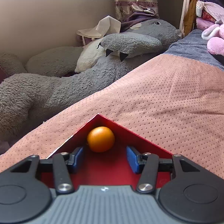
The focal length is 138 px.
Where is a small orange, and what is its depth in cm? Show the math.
Location: (101, 139)
Edges: (87, 143), (114, 135)
Apparent size = sqrt((114 - 87)^2 + (143 - 135)^2) = 28 px
Physical size: about 3.3 cm
Distance from the camera = focal length * physical size / apparent size = 138 * 3.3 / 28 = 16.3 cm
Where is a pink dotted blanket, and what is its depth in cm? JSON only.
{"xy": [168, 104], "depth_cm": 21.8}
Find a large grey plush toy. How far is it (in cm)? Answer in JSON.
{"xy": [47, 93], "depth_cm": 58.3}
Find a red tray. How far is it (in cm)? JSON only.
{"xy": [103, 172], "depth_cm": 15.2}
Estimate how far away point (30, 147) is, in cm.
18.7
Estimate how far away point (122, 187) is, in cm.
6.2
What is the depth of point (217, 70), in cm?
29.5
